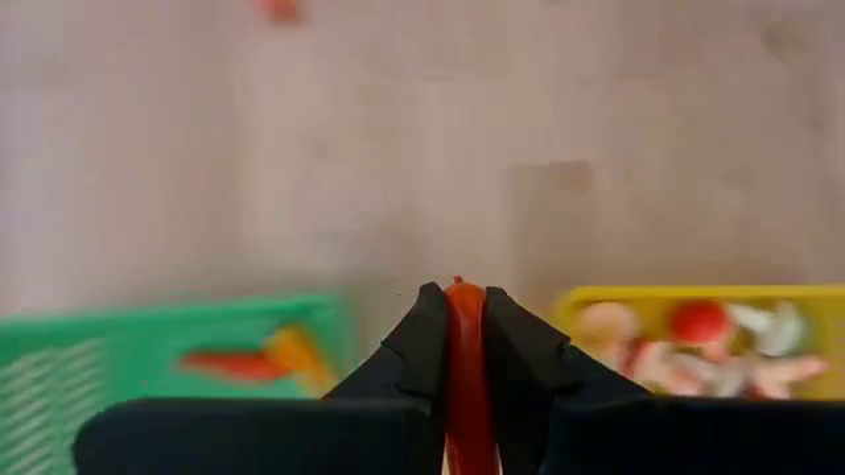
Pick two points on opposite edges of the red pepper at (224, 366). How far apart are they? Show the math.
Physical span ~ 5.4 cm
Edges: (182, 366), (280, 366)
Span in the image = 280 - 182 = 98 px
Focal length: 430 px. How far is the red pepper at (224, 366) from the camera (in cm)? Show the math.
Distance from the camera = focal length * physical span / span in the image = 430 * 5.4 / 98 = 23.7 cm
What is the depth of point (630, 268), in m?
0.235
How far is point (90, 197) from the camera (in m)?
0.228
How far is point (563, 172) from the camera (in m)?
0.235
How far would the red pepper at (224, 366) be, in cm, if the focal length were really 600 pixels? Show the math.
Distance from the camera = focal length * physical span / span in the image = 600 * 5.4 / 98 = 33.1 cm
